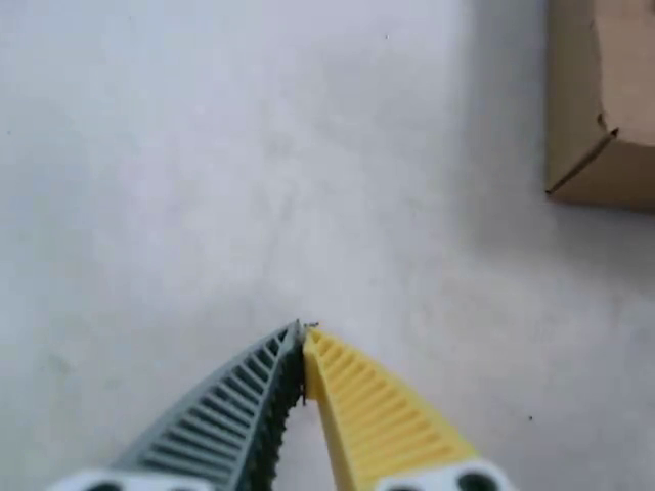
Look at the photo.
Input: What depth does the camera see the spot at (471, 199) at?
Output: 16.4 centimetres.
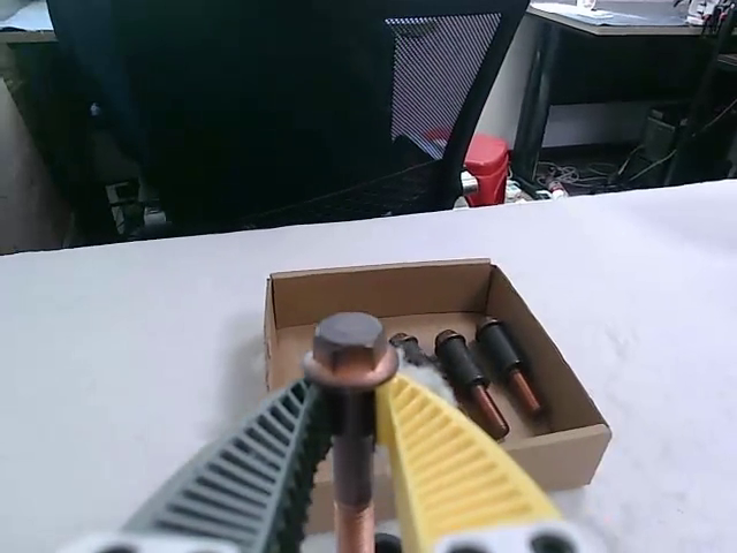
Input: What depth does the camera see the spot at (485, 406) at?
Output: 29.2 centimetres.
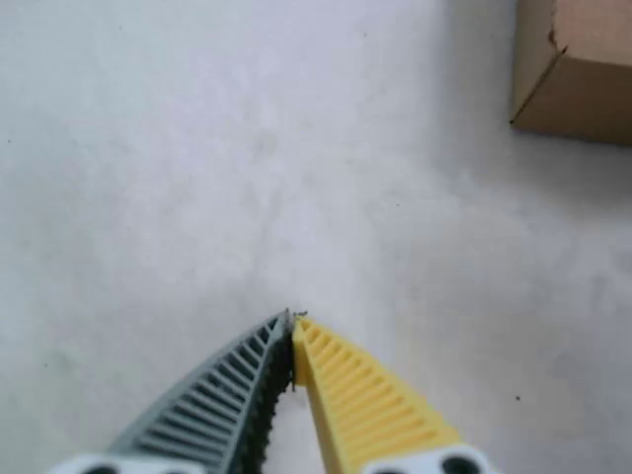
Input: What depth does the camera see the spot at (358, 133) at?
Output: 17.1 centimetres.
